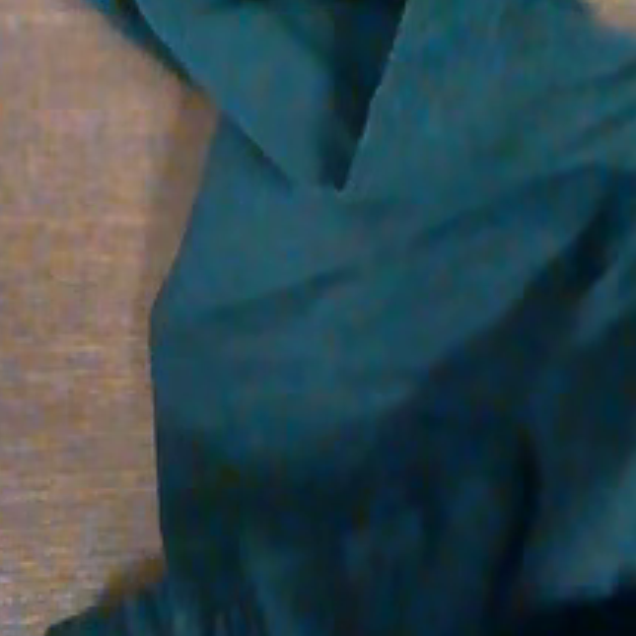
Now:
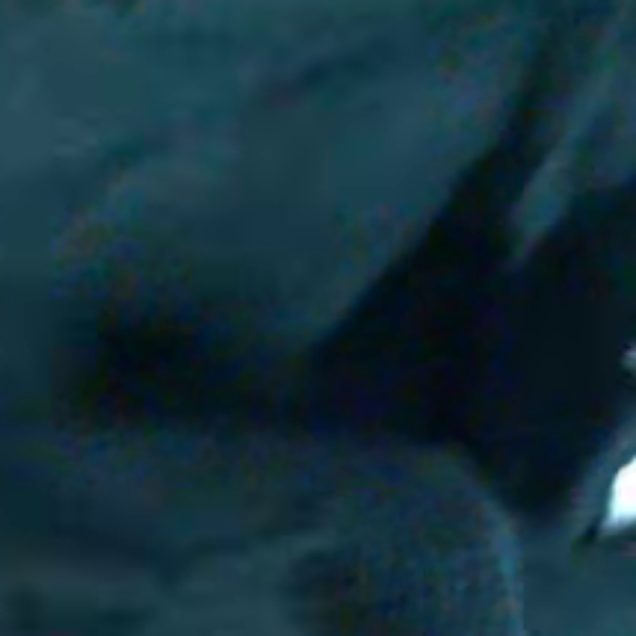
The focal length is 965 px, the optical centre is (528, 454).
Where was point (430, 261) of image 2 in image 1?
[526, 346]
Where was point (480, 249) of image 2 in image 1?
[562, 338]
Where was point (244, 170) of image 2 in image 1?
[401, 283]
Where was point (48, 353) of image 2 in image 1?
[266, 404]
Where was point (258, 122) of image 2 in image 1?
[412, 252]
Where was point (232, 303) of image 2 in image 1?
[389, 372]
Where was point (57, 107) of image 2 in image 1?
[283, 242]
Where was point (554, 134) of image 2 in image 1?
[615, 259]
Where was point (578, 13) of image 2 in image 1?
[634, 176]
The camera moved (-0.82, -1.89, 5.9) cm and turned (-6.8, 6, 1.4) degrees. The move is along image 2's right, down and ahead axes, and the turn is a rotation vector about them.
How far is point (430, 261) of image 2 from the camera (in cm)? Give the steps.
Same point in image 1: (526, 346)
Lens distortion: small
Corrected for the turn = (526, 346) rotated by (6.8, -6, -1.4) degrees = (419, 228)
Shift in y = 228 - 261 = -33 px
Pixels from centre = 228 - 454 = -226 px
Depth = (focal length * move down - pixels from centre * move ahead) / shift = (965 * (-1.89) - (-226) * 5.9) / (-33) = (-1823.85 - (-1333.4)) / (-33) = -490.45 / (-33) = 14.9 cm
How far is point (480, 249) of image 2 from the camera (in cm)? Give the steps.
Same point in image 1: (562, 338)
Lens distortion: small
Corrected for the turn = (562, 338) rotated by (6.8, -6, -1.4) degrees = (456, 220)
Shift in y = 220 - 249 = -29 px
Pixels from centre = 220 - 454 = -234 px
Depth = (focal length * move down - pixels from centre * move ahead) / shift = (965 * (-1.89) - (-234) * 5.9) / (-29) = (-1823.85 - (-1380.6)) / (-29) = -443.25 / (-29) = 15.3 cm
